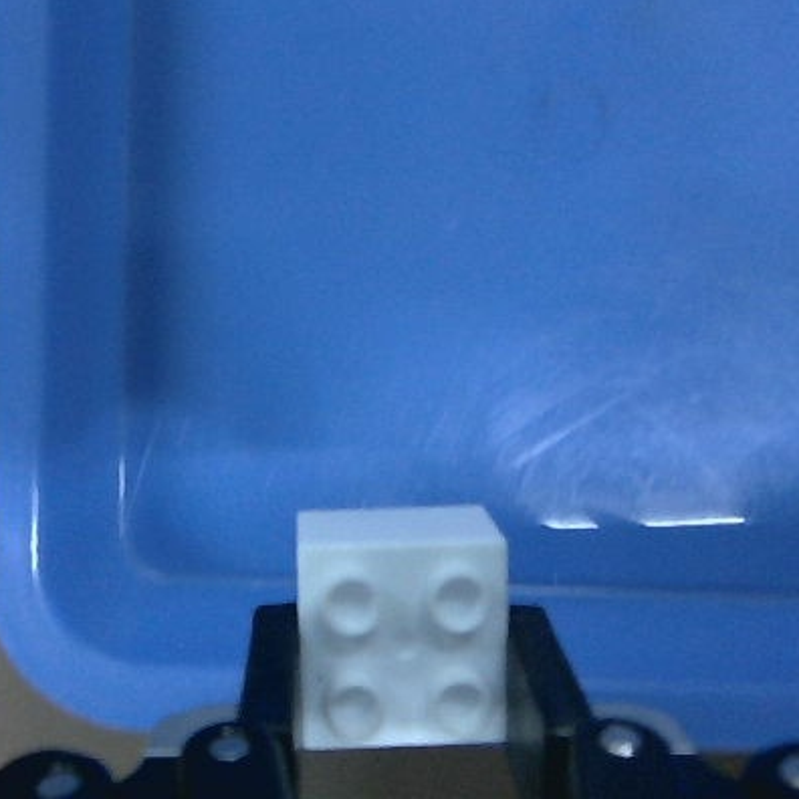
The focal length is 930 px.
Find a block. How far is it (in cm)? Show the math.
Location: (400, 586)
Endpoints: (402, 509), (402, 745)
Apparent size = 745 − 509 = 236 px
Physical size ≈ 3.6 cm
Depth = focal length × physical size ÷ apparent size = 930 × 3.6 ÷ 236 = 14.2 cm
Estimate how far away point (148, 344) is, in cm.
23.2
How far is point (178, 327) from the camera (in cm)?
23.2
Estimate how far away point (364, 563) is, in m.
0.146
